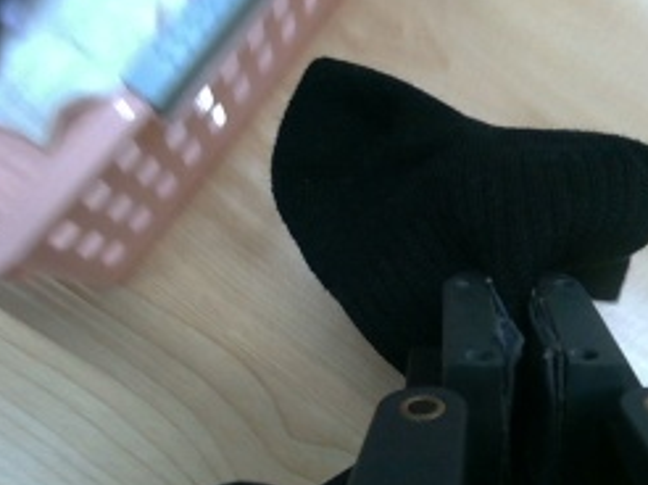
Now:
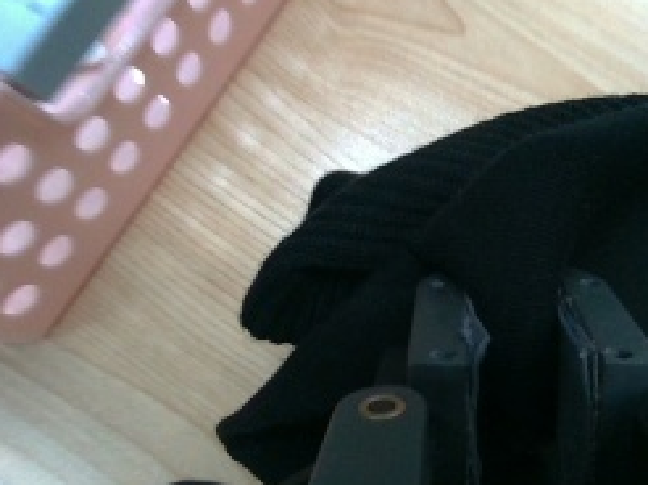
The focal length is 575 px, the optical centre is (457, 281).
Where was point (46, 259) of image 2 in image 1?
[133, 225]
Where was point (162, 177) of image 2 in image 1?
[211, 166]
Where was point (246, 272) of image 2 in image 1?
[273, 241]
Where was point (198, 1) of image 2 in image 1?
[254, 40]
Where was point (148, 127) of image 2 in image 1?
[209, 130]
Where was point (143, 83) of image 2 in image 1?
[211, 98]
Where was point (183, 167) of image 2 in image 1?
[227, 158]
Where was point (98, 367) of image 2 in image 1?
[159, 308]
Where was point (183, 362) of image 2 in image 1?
[224, 307]
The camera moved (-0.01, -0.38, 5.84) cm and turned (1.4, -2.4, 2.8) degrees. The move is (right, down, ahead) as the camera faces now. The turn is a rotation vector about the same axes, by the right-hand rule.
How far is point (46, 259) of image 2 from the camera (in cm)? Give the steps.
Match in image 1: (133, 225)
Lens distortion: small
With the camera's turn undone = (133, 225) rotated by (-1.4, 2.4, -2.8) degrees = (163, 255)
Parallax in x = 163 - 46 = 117 px
Pixels from centre = 163 - 457 = -294 px
Depth = (focal length * move right - pixels from centre * move ahead) / parallax = (575 * (-0.01) - (-294) * 5.84) / 117 = (-5.75 - (-1716.96)) / 117 = 1711.21 / 117 = 14.6 cm
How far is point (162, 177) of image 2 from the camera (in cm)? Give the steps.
Match in image 1: (211, 166)
Lens distortion: small
With the camera's turn undone = (211, 166) rotated by (-1.4, 2.4, -2.8) degrees = (235, 194)
Parallax in x = 235 - 162 = 73 px
Pixels from centre = 235 - 457 = -222 px
Depth = (focal length * move right - pixels from centre * move ahead) / parallax = (575 * (-0.01) - (-222) * 5.84) / 73 = (-5.75 - (-1296.48)) / 73 = 1290.73 / 73 = 17.7 cm
